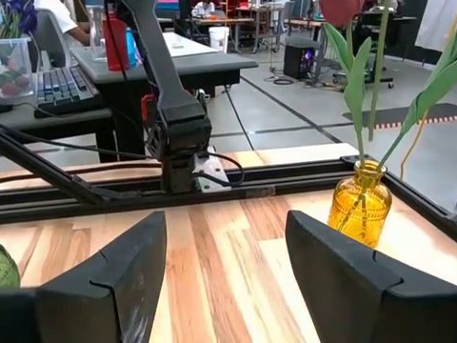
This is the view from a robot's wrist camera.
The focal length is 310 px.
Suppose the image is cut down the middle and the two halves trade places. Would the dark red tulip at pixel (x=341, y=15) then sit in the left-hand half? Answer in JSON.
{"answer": "yes"}

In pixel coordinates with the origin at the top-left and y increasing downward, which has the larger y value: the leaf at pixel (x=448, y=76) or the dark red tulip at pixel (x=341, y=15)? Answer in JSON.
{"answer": "the leaf"}

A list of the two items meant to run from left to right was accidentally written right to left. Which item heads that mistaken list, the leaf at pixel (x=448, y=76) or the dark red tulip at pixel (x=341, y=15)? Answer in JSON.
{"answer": "the leaf"}

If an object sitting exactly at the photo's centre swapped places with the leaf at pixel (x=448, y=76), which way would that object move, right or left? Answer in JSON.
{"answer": "right"}

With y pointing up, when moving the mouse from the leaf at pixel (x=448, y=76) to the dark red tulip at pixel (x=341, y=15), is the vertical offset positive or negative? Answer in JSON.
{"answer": "positive"}

